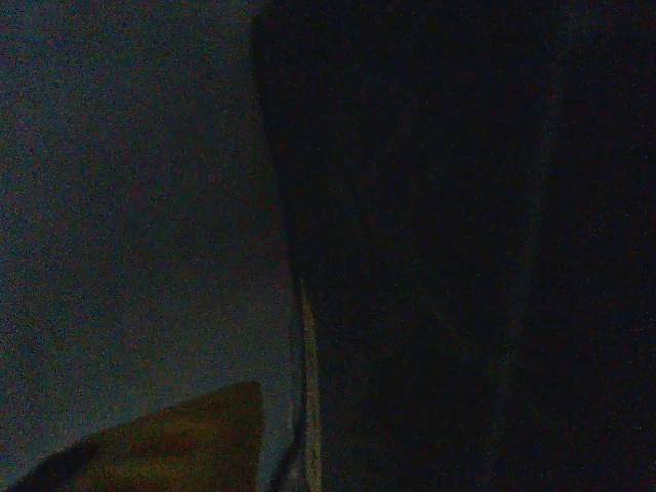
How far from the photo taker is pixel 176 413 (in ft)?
0.250

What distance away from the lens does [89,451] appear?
6.4 cm

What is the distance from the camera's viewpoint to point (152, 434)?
0.237 ft

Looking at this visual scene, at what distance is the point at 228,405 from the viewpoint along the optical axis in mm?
80

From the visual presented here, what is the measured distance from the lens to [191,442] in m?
0.070

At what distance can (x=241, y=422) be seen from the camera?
81 millimetres
